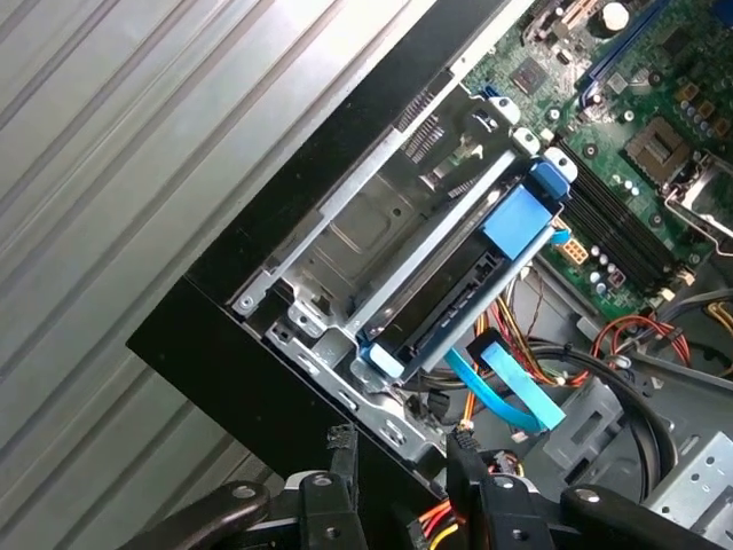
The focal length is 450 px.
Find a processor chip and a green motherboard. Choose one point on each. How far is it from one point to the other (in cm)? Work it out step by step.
Processor chip: at (530, 75), depth ≈ 33.2 cm
Green motherboard: at (662, 92), depth ≈ 34.1 cm
Offset across the image ≈ 10.4 cm
Depth offset = 34.1 − 33.2 = 0.9 cm
Straight-line distance = √(offset across the image² + depth offset²) = √(10.4² + 0.9²) = 10.4 cm
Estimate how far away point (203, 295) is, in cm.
16.9
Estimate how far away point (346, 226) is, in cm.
34.4
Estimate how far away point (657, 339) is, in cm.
31.8
